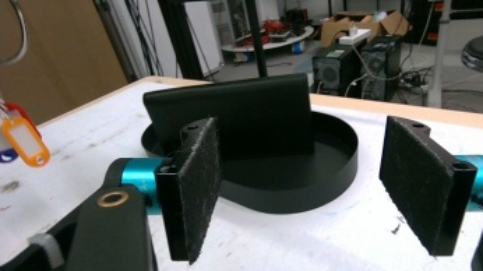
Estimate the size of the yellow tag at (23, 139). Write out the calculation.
True size ≈ 4.5 cm
Endpoints: (10, 118), (41, 165)
Apparent size = √((41 − 10)² + (165 − 118)²) = 56 px
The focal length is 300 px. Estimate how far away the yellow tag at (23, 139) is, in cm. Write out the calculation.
Depth = focal length × true size / apparent size = 300 × 4.5 / 56 = 24.1 cm
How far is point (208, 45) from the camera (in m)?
2.530
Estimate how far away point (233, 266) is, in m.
0.249
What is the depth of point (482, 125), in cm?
36.8
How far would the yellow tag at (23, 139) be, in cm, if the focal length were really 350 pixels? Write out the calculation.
Depth = focal length × true size / apparent size = 350 × 4.5 / 56 = 28.1 cm
